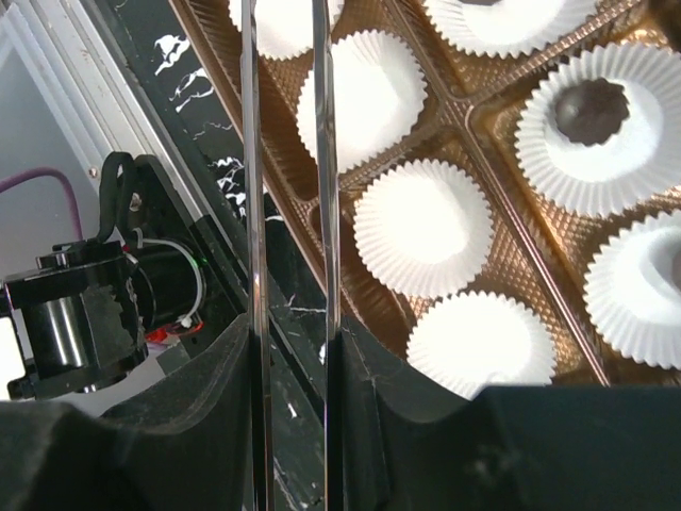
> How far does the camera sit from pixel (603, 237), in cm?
about 22.7 cm
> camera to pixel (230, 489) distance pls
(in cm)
about 9.4 cm
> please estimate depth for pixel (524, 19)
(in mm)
about 227 mm
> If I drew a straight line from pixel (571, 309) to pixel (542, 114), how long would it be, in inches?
about 3.7 in
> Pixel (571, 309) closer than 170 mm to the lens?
no
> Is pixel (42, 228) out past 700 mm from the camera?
no
